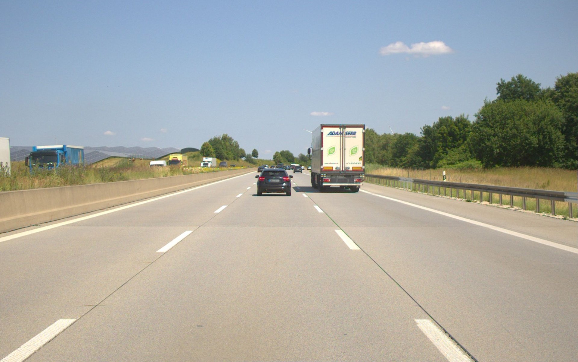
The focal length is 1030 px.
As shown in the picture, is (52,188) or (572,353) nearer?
(572,353)

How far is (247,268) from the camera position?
1563 cm

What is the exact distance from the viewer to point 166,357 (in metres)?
8.38

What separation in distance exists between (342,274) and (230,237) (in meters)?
7.74

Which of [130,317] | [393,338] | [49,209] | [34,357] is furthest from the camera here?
[49,209]

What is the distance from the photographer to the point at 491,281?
14001mm

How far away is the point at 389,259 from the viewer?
17.1 metres

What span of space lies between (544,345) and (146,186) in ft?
127

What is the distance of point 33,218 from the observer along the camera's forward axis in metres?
25.5

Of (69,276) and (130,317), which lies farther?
(69,276)

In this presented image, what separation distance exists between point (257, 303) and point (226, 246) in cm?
829

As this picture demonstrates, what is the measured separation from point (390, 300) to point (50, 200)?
691 inches

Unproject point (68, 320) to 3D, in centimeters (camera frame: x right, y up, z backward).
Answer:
(-219, -142, -1032)

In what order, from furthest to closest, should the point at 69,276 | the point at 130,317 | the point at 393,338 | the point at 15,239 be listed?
the point at 15,239 → the point at 69,276 → the point at 130,317 → the point at 393,338

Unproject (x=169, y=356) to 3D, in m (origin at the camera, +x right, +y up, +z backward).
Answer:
(-0.95, -1.44, -8.33)

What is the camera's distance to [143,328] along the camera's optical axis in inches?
388

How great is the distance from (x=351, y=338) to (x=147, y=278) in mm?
5484

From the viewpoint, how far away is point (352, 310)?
1111 centimetres

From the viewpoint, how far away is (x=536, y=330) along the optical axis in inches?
385

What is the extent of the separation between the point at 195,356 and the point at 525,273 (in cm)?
784

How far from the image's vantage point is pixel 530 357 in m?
8.38

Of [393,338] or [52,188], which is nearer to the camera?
[393,338]

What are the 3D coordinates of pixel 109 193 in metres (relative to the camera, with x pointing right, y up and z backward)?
(-6.38, -0.57, -36.94)
